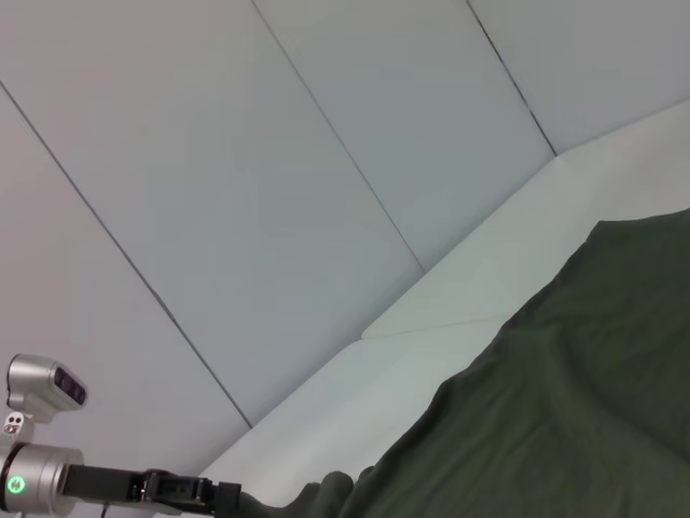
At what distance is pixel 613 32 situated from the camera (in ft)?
3.51

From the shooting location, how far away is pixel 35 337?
811 mm

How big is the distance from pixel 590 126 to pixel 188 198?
2.392ft

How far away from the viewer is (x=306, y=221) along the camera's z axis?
101.6 centimetres

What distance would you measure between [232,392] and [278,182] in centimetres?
32.1

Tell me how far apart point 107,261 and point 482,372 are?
53.1 cm

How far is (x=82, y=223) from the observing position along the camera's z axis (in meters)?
0.86

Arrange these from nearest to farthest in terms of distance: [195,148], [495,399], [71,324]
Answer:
[495,399] → [71,324] → [195,148]

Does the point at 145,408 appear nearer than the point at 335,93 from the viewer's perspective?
Yes

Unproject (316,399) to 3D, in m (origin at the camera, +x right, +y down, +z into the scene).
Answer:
(-0.044, 0.176, 0.836)

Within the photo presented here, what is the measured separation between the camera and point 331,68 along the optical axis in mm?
1083

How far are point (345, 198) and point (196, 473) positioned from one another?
18.41 inches

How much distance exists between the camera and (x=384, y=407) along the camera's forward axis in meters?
0.68

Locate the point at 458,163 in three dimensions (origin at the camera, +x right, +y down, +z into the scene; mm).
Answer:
(193, -177, 1171)

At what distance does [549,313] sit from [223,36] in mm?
668

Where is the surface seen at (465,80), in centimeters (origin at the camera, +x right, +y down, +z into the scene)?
(21.0, -33.3, 120.4)

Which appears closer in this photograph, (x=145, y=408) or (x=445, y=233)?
(x=145, y=408)

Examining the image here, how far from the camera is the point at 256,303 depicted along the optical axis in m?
0.95

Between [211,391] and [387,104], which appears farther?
[387,104]

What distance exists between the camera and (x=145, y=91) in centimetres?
93.1

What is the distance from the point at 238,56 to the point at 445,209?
427mm

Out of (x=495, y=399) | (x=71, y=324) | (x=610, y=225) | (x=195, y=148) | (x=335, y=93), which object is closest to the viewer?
(x=495, y=399)

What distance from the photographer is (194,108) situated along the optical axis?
96.2 cm
